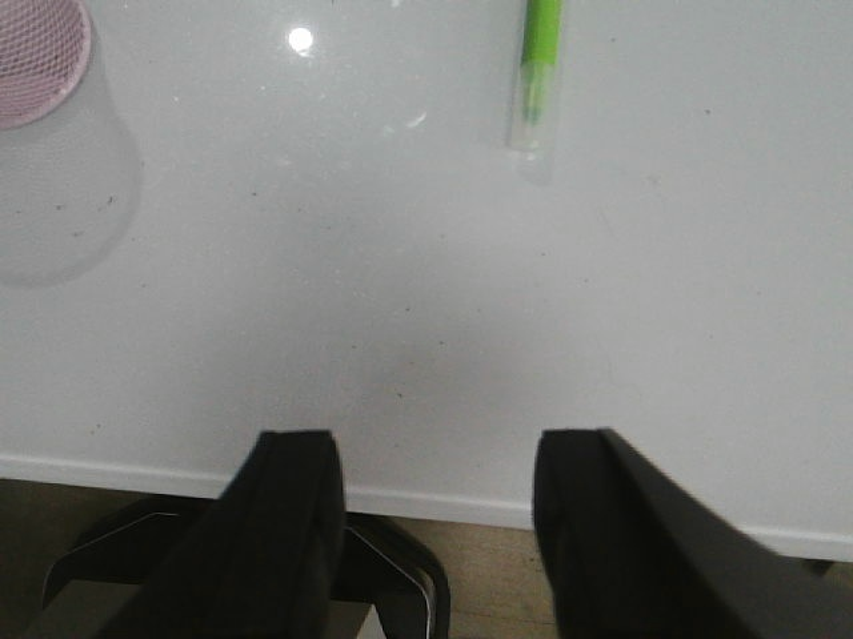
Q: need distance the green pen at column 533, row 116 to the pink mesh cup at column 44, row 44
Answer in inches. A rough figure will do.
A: 8 inches.
